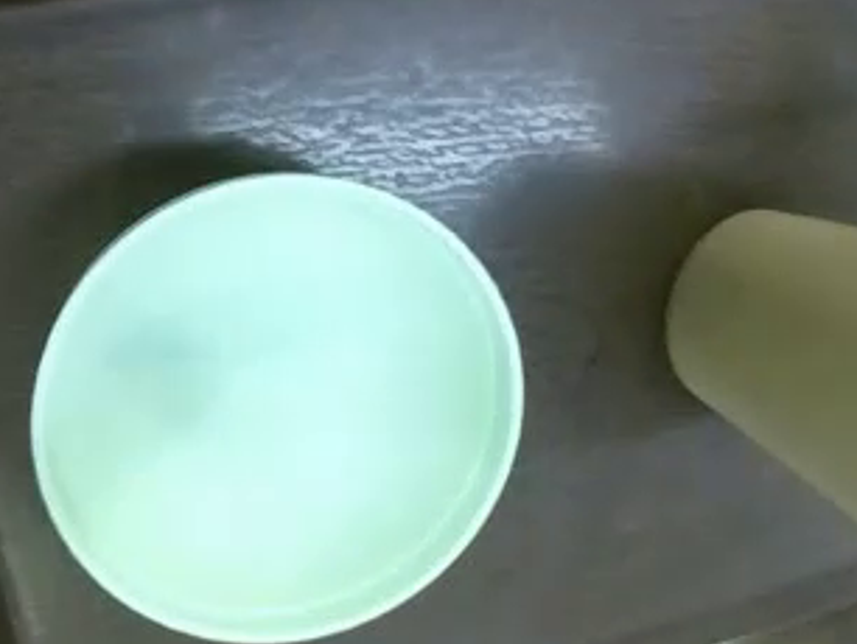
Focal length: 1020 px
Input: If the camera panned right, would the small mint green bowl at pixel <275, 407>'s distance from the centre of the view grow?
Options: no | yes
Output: yes
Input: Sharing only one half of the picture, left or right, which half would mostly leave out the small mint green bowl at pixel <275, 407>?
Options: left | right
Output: right
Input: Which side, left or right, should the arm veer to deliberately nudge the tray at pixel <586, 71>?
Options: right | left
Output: right
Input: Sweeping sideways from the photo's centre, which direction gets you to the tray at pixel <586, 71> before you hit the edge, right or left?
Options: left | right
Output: right
